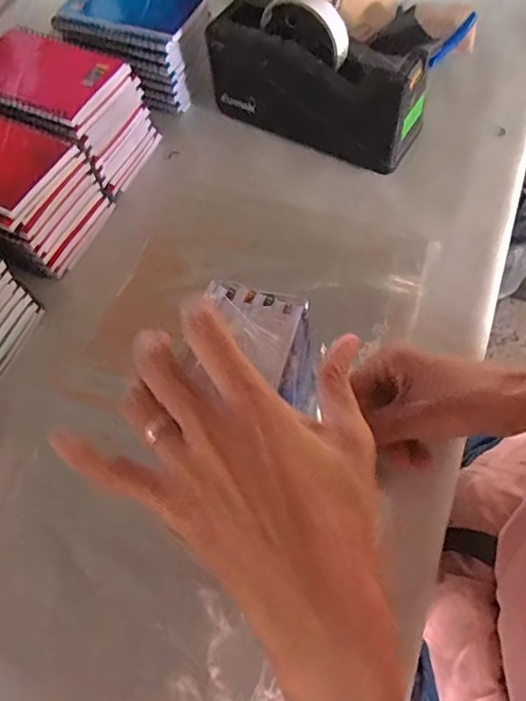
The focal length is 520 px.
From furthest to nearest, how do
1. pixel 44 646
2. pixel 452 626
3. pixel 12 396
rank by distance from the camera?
1. pixel 12 396
2. pixel 452 626
3. pixel 44 646

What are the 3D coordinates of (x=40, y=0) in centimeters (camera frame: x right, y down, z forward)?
(-26.1, -41.1, 60.5)

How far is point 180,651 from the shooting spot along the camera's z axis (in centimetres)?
32.5

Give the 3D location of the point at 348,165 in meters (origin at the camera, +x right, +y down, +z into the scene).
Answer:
(0.082, -0.177, 0.491)

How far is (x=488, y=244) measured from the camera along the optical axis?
17.48 inches

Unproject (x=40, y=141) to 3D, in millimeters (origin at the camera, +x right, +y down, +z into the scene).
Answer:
(-177, -167, 414)

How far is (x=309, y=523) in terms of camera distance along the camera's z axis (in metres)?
0.206

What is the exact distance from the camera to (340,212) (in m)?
0.470

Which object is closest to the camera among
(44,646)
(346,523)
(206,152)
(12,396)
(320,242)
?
(346,523)

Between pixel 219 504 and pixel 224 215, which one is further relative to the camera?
pixel 224 215

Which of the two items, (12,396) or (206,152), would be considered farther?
(206,152)

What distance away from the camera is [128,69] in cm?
45.3

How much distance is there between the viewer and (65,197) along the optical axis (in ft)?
1.406

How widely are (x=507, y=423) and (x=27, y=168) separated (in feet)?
1.269

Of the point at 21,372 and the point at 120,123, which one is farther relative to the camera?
the point at 120,123

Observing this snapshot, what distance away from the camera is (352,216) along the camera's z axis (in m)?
0.469

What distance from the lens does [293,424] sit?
0.226 m

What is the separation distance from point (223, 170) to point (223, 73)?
88 mm

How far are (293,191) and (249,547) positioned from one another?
35.8cm

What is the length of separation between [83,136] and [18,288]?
0.460 feet

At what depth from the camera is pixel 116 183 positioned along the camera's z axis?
49.0 cm

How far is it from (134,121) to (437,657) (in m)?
0.520

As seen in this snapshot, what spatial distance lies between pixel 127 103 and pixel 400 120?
0.245 metres
